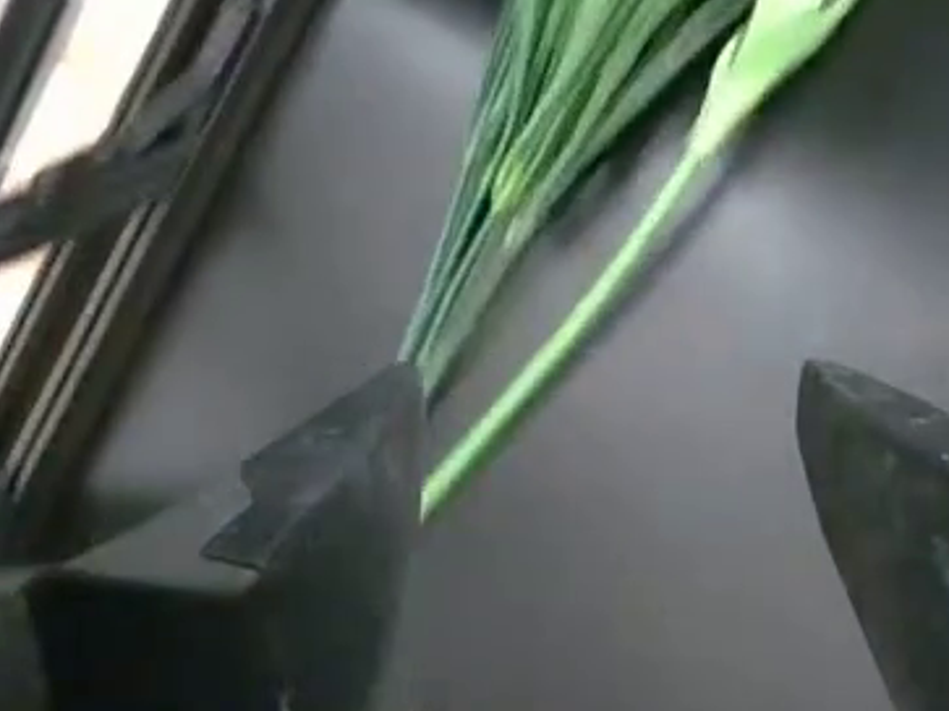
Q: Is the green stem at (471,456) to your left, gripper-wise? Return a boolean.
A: true
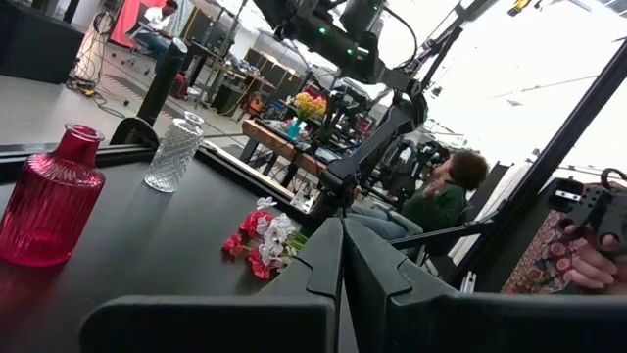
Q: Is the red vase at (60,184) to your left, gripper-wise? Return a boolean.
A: true
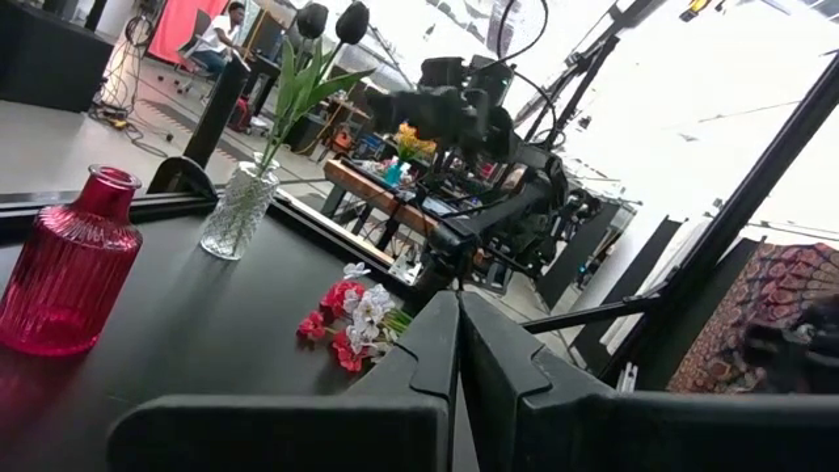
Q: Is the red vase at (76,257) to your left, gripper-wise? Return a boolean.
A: true
